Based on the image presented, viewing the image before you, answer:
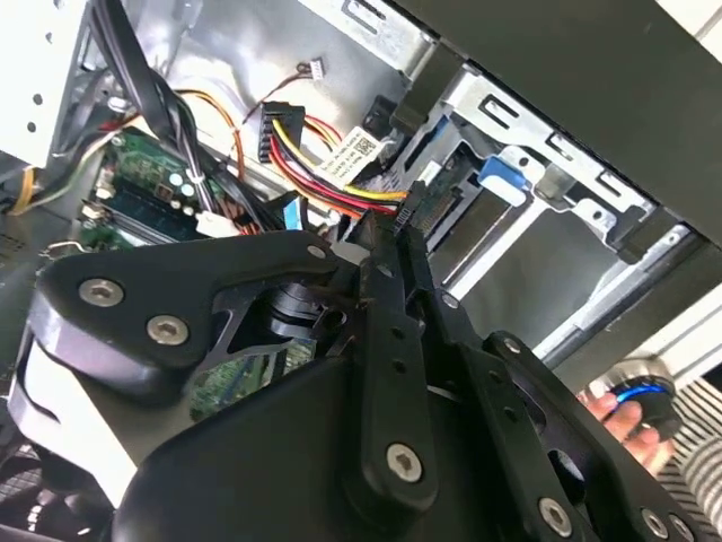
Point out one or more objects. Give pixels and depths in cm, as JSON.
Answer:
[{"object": "black connector", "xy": [408, 203], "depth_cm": 15.2}]

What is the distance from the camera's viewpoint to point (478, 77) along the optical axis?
0.410ft

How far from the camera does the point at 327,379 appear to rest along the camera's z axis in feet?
0.26

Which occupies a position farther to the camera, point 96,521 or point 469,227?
point 96,521

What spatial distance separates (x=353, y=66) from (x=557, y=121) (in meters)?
0.18

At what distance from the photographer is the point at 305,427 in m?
0.07

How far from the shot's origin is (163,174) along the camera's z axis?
0.30 metres

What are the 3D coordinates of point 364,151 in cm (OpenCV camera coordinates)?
(0.2, -4.1, 15.6)

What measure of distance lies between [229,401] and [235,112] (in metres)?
0.25

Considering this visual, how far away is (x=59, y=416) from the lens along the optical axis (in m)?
0.07

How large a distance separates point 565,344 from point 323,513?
0.486ft

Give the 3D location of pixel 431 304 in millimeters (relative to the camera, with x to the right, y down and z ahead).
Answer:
(20, 10, 123)

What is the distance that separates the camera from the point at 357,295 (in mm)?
109

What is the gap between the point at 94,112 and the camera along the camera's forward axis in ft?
0.81

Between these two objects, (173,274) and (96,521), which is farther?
(96,521)

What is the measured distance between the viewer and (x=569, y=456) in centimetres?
9.7

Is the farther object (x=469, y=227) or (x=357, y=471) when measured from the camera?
(x=469, y=227)

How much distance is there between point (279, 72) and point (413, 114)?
0.601 ft
